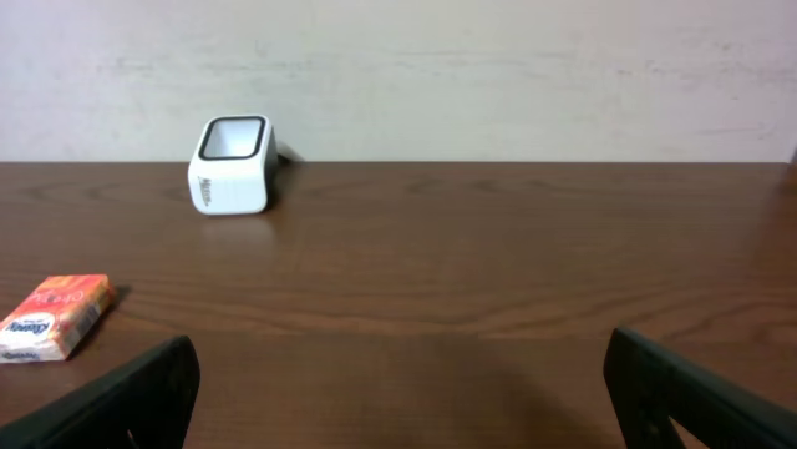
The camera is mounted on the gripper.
**Question:** Compute the depth of the orange-and-white packet in camera coordinates. [mm]
**Answer:** 291 mm.

**Question:** Is the orange-and-white packet left or right of the gripper, and by how much (mm)?
**Answer:** Left: 256 mm.

